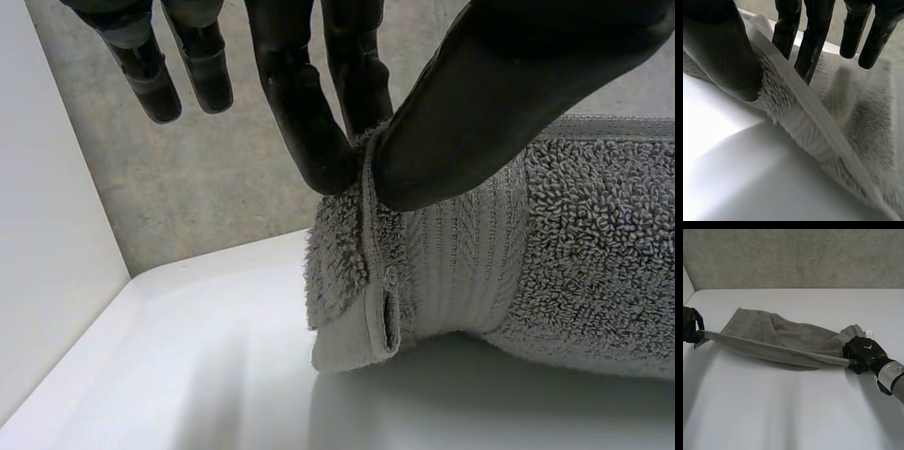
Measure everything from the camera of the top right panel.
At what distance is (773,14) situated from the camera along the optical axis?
2.542 feet

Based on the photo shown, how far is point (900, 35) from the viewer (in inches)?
21.58

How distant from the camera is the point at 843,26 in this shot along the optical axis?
2.080 ft

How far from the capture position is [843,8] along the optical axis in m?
0.614
